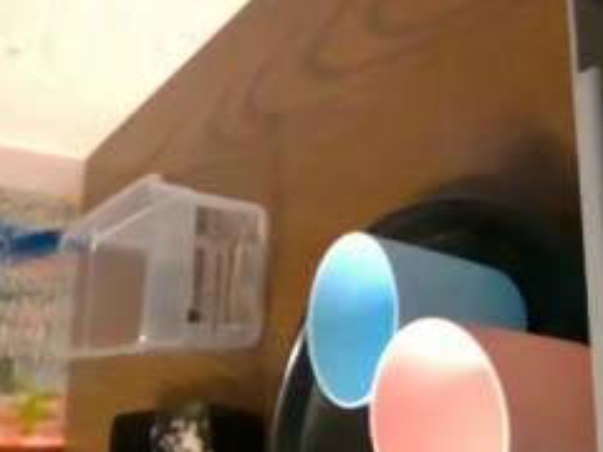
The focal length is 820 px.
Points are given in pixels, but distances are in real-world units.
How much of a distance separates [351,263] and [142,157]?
26.12 inches

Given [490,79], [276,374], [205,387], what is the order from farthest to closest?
1. [205,387]
2. [276,374]
3. [490,79]

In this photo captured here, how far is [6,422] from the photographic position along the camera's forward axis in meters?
1.16

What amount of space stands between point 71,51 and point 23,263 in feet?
1.43

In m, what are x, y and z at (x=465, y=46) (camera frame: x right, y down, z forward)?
(0.092, -0.100, 0.454)

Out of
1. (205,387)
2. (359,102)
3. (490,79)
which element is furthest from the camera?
(205,387)

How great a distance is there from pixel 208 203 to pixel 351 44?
0.16 metres

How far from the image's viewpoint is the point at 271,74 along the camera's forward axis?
0.69 metres

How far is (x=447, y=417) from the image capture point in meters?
0.34

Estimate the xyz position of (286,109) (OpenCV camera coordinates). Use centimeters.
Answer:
(-1.1, -9.1, 65.1)

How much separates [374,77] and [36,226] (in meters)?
0.82

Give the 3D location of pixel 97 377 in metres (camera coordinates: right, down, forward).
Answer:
(-0.259, 0.193, 1.059)

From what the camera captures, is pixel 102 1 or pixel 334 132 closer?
pixel 334 132

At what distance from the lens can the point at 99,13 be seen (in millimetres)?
792

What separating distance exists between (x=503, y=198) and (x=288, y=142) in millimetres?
263

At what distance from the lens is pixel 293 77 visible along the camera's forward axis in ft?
2.13

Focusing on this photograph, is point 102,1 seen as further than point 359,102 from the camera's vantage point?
Yes

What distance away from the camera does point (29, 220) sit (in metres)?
1.22

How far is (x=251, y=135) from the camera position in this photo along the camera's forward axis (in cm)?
70.6

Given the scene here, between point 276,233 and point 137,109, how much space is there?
0.46 metres

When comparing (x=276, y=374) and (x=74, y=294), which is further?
(x=74, y=294)

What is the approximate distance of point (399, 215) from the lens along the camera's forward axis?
0.47m

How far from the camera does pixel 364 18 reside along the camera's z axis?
22.06 inches
